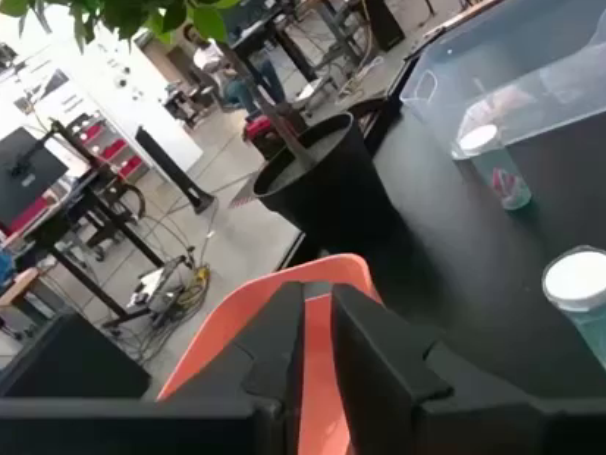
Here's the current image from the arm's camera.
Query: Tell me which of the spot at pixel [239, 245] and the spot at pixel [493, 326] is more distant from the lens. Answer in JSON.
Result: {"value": "spot at pixel [239, 245]"}
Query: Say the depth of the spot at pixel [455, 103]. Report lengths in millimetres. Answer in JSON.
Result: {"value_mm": 445}
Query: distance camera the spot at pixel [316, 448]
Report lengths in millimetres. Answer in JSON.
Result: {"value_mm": 288}
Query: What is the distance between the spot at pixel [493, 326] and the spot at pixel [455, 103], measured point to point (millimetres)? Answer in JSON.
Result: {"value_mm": 235}
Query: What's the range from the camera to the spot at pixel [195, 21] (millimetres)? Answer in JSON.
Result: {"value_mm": 377}
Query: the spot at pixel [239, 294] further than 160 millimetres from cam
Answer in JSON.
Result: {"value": true}
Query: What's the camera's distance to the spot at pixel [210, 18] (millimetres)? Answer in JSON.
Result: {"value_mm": 378}
